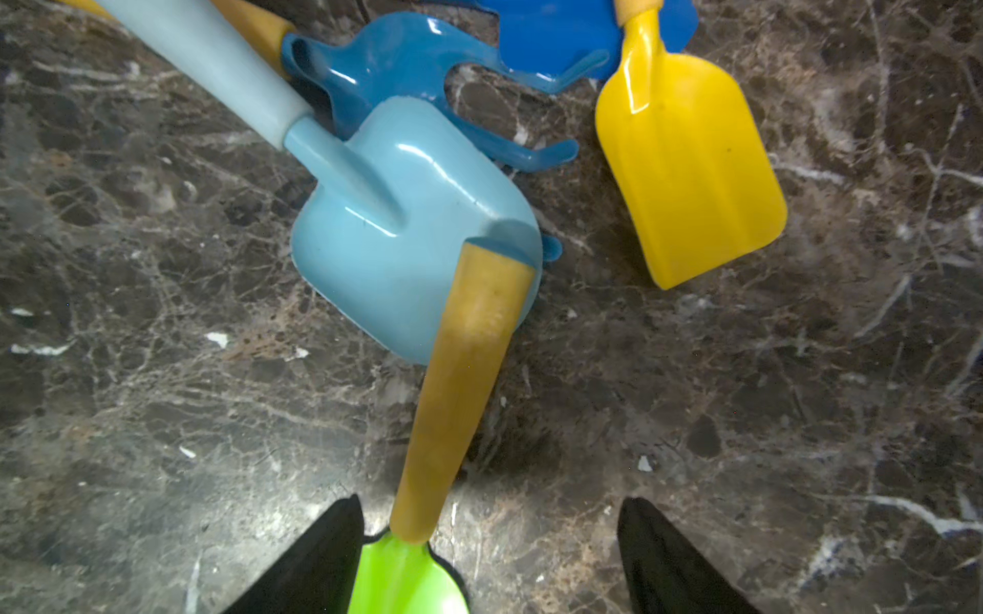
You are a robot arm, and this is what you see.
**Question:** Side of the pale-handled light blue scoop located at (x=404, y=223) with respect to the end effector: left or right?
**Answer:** left

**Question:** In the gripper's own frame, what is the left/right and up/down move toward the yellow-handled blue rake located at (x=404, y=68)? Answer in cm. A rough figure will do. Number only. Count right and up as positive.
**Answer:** [-3, 11]

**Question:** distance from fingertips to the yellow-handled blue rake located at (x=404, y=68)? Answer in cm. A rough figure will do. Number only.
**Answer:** 15

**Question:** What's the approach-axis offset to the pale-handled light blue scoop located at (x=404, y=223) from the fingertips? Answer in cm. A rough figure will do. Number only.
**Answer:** 7

